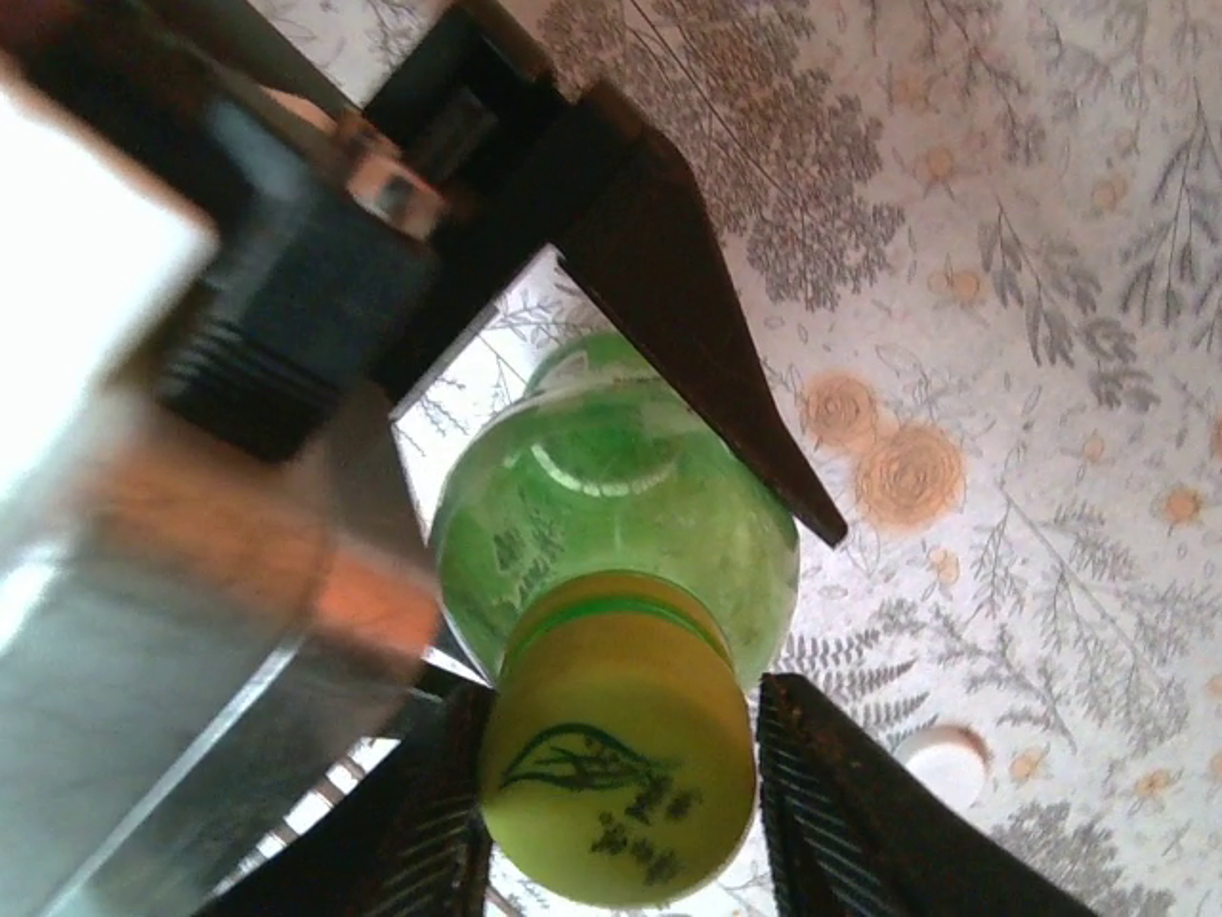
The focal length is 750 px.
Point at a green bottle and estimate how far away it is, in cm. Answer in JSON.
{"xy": [587, 606], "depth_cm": 8.8}
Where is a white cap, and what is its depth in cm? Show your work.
Pixel: (944, 755)
Edges: (921, 731), (980, 790)
Apparent size = sqrt((980 - 921)^2 + (790 - 731)^2) = 83 px
True size: about 3.8 cm
Depth = focal length * true size / apparent size = 750 * 3.8 / 83 = 34.3 cm
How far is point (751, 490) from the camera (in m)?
0.121
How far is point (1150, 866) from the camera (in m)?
0.351
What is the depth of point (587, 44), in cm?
26.3
